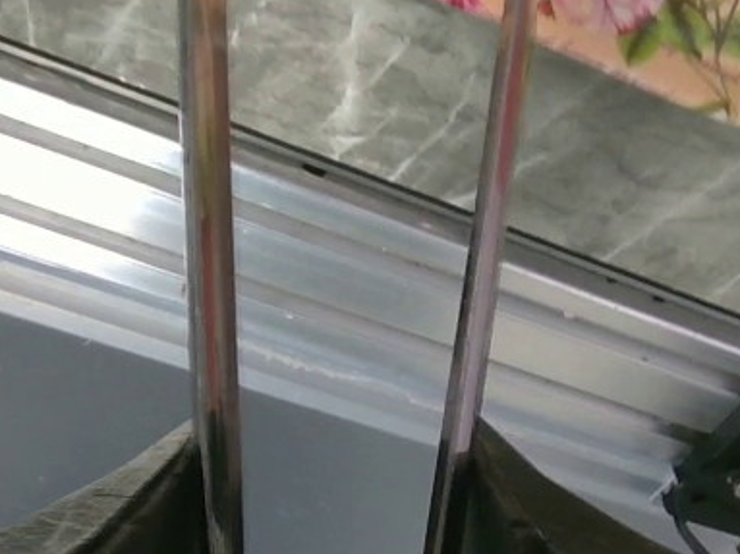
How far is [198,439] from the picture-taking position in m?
0.123

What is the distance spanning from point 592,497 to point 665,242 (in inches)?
4.88

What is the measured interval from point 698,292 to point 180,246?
0.564 ft

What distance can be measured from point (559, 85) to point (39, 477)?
0.258 meters

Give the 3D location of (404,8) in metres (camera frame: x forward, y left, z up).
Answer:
(0.205, -0.009, 0.070)

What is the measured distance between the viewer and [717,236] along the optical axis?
0.788 ft

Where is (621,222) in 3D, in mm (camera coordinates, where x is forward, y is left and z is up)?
(239, -78, 17)

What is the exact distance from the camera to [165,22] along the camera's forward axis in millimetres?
210

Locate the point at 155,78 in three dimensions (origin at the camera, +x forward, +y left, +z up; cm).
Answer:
(21.9, 6.1, 5.6)

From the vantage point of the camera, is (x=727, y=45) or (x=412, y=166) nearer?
(x=727, y=45)

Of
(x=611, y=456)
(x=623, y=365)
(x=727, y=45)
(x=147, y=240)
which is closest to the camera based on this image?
(x=727, y=45)

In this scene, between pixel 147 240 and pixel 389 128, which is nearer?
pixel 389 128

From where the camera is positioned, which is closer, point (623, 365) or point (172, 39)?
point (172, 39)

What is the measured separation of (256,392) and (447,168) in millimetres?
114

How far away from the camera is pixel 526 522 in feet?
0.286

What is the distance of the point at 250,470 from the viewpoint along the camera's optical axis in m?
0.309

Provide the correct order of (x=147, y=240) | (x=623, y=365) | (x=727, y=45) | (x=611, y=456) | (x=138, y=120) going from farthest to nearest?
(x=611, y=456) > (x=623, y=365) > (x=147, y=240) > (x=138, y=120) > (x=727, y=45)

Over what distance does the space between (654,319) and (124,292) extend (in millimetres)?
182

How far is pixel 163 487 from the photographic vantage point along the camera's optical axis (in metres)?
0.100

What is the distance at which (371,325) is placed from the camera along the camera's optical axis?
265 mm

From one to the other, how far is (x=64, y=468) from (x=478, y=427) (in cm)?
24.1

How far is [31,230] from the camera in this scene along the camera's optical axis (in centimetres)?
24.9

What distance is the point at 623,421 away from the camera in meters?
0.289
